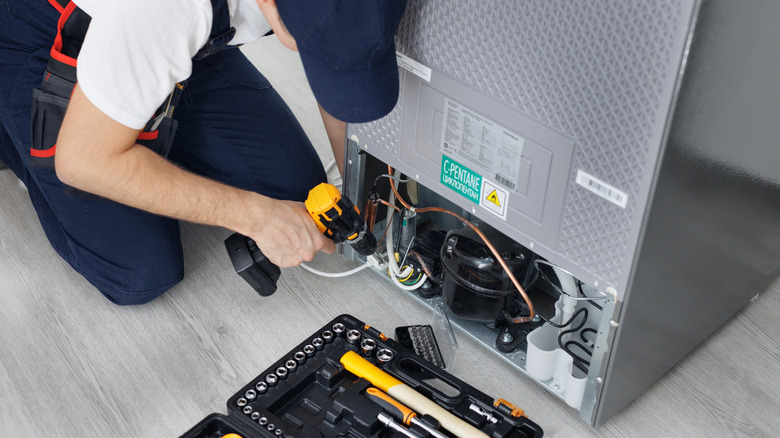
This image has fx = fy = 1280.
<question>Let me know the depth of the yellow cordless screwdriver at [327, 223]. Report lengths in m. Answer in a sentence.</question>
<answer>It's roughly 1.6 m from the lens.</answer>
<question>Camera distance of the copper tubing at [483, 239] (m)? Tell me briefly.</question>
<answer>1.6 m from the camera.</answer>
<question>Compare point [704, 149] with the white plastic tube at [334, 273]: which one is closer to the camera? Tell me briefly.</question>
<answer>Point [704, 149], I think.</answer>
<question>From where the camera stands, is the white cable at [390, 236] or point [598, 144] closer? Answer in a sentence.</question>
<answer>It's point [598, 144].</answer>
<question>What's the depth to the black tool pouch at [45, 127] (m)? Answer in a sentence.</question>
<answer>I'd estimate 1.6 m.</answer>
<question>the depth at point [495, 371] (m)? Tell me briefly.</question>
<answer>Somewhere near 1.6 m.</answer>
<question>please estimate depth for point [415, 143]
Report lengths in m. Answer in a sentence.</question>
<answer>The camera is 1.5 m from point [415, 143].</answer>
